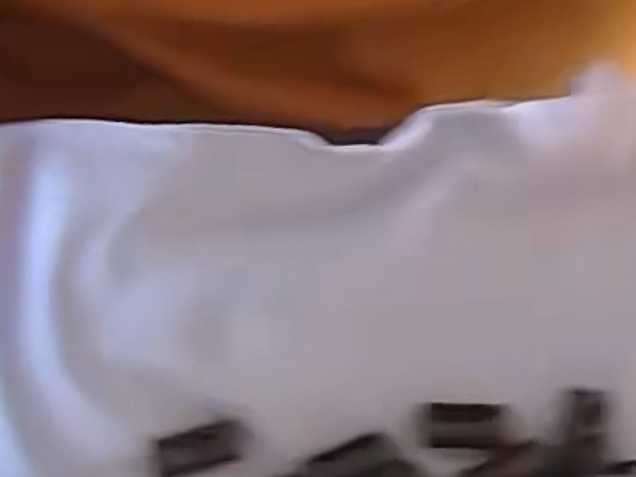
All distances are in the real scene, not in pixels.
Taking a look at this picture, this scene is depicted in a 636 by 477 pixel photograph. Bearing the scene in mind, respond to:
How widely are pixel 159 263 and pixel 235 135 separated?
1.30 inches

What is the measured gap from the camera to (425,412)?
0.185 m

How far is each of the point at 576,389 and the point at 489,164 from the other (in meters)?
0.049

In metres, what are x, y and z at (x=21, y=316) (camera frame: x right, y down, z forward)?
(-0.065, 0.017, 0.199)

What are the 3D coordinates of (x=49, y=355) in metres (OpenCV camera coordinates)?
(-0.058, 0.025, 0.196)

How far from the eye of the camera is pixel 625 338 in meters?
0.183

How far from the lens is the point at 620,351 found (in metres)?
0.182

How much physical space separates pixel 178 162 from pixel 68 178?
26 millimetres

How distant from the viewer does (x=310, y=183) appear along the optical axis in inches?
7.60

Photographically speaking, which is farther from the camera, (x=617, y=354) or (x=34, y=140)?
(x=34, y=140)

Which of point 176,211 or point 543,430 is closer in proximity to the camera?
point 543,430

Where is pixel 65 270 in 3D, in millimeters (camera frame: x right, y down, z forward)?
(-56, 7, 201)

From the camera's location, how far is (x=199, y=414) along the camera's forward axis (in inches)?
7.41

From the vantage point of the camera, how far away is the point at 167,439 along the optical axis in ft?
0.613

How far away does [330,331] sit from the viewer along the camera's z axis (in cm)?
18.9

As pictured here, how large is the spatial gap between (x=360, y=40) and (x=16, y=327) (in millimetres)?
112

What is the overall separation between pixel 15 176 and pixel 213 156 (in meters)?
0.047

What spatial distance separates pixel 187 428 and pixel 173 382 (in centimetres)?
1.0

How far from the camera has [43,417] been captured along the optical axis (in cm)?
19.1

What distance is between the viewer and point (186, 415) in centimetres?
18.8
